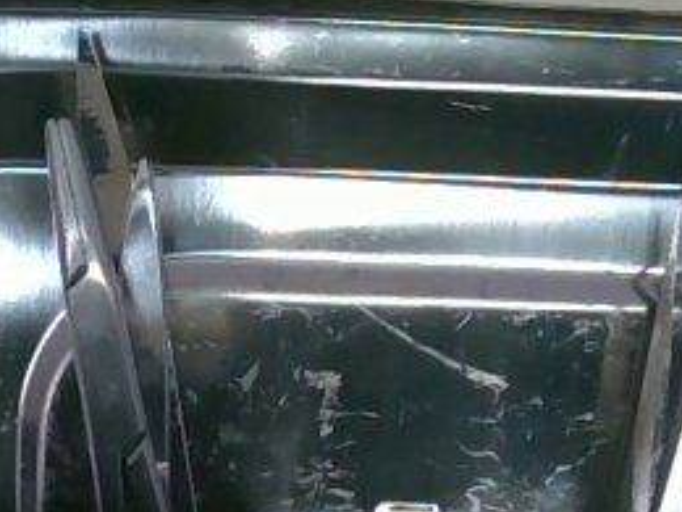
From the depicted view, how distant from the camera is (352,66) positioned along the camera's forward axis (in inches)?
5.67

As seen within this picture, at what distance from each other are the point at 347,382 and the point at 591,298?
0.121ft

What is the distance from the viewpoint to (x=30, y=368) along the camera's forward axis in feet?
0.460

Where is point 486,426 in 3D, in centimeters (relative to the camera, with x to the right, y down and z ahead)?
(2.1, 2.5, 15.2)

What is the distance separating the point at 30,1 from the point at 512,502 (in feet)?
0.320

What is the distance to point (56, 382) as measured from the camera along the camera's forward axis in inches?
5.52

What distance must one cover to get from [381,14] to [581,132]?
3.2 centimetres

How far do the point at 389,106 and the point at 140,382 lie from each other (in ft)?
0.166

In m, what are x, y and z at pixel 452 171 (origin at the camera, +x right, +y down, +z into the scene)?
(0.015, -0.011, 0.150)

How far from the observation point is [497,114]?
0.149m

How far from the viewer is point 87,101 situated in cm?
13.8

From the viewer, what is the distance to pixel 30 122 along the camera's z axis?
0.455ft

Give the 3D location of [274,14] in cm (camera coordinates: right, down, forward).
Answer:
(-0.9, -3.2, 14.1)

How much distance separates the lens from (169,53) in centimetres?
14.0

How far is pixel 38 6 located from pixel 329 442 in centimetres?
7.2

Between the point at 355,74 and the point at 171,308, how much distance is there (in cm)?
4.0

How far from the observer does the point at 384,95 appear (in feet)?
0.478

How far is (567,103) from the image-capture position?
0.493 ft
